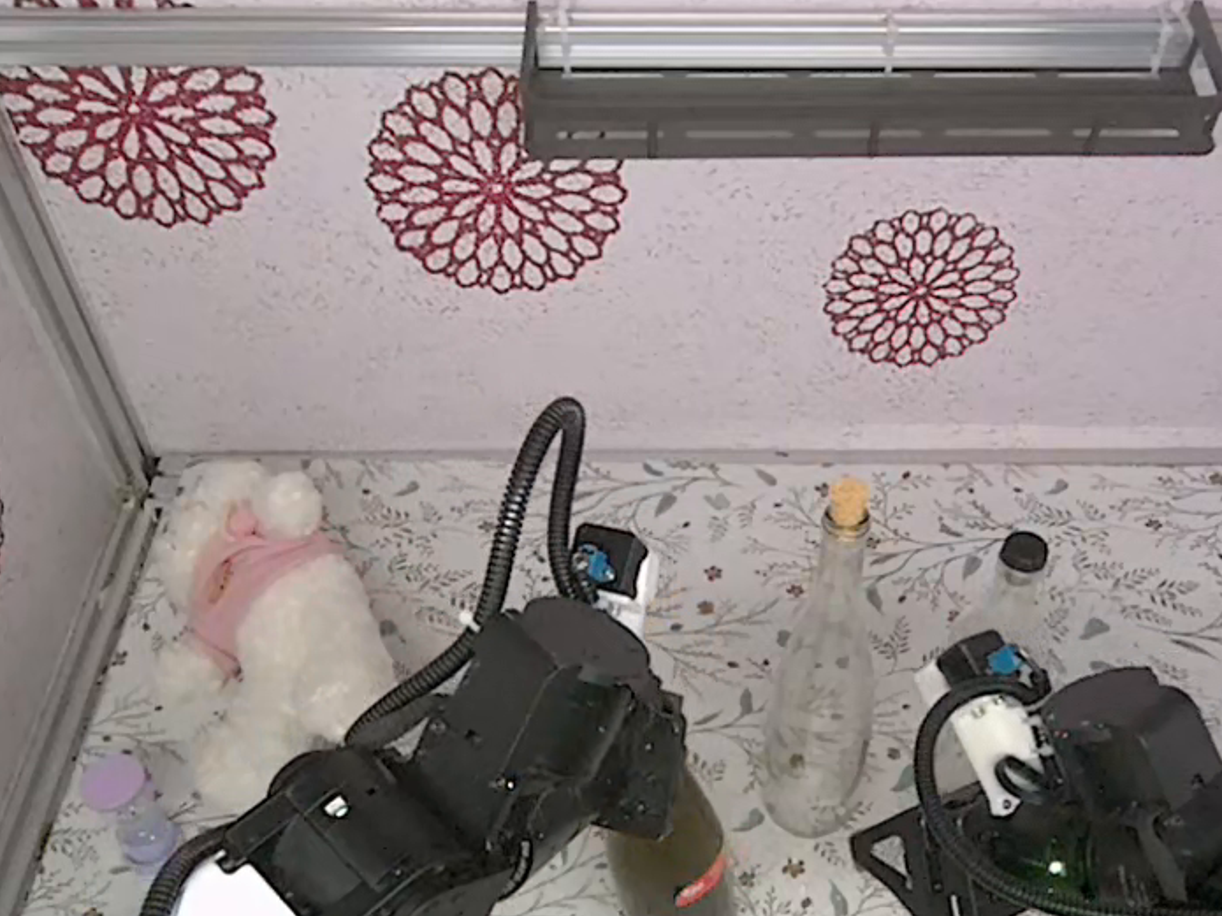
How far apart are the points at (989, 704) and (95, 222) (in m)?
0.84
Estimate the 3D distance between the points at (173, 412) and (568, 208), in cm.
44.2
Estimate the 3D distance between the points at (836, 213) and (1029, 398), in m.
0.28
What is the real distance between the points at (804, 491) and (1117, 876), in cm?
65.6
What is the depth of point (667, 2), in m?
0.94
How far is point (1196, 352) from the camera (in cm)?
120.2
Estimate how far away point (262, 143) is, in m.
1.03
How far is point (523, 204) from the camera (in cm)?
107.2
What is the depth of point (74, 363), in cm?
114.7
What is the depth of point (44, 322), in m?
1.11
